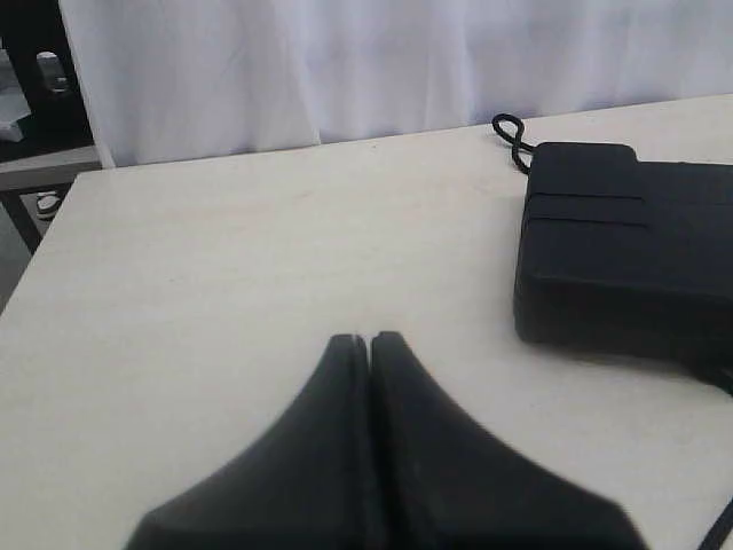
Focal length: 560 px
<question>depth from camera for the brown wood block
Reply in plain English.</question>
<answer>I can't see the brown wood block here.</answer>
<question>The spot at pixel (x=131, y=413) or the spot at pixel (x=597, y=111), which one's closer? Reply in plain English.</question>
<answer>Should be the spot at pixel (x=131, y=413).</answer>
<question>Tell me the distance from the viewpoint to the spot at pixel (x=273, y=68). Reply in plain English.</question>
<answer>60.1 centimeters, roughly.</answer>
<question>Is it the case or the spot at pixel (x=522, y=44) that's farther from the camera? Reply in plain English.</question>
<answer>The spot at pixel (x=522, y=44), by depth.</answer>
